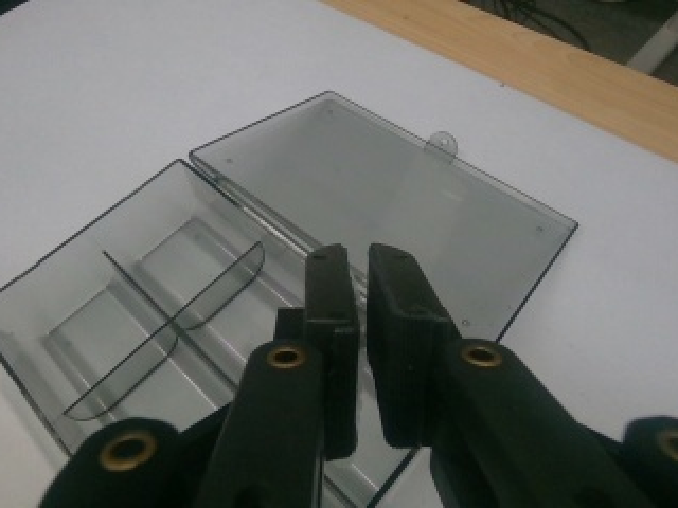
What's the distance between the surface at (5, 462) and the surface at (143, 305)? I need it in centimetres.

approx. 9.5 cm

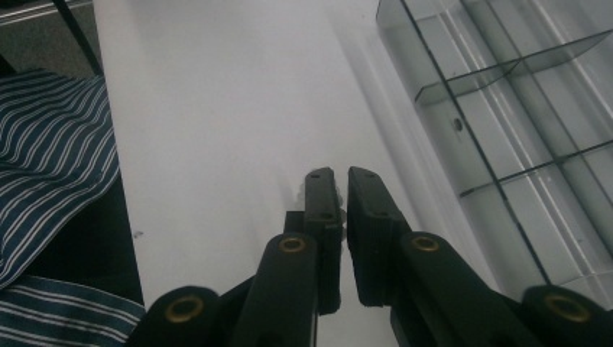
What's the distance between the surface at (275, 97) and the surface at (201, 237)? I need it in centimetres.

approx. 9.3 cm

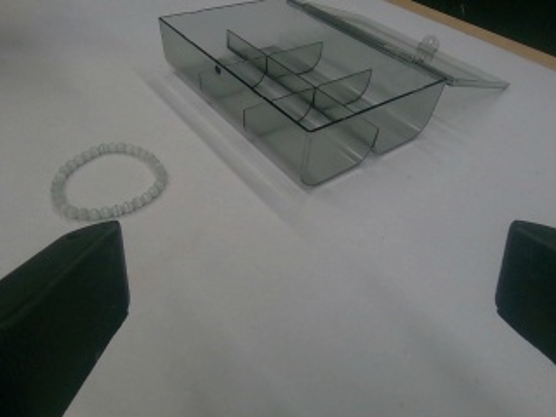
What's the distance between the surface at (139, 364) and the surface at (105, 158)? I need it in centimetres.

approx. 13.8 cm

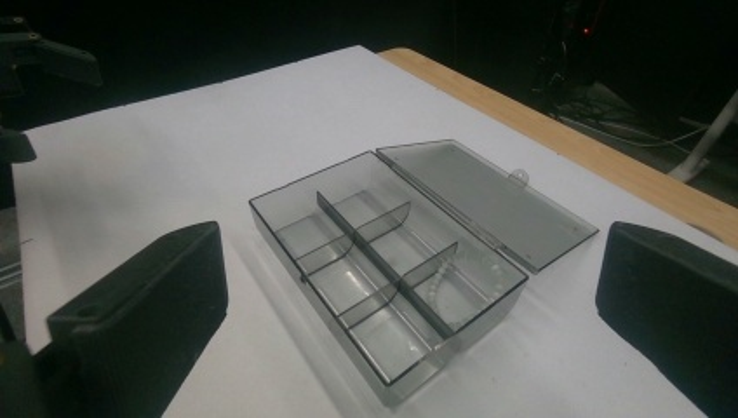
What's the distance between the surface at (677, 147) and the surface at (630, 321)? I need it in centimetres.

approx. 203.5 cm

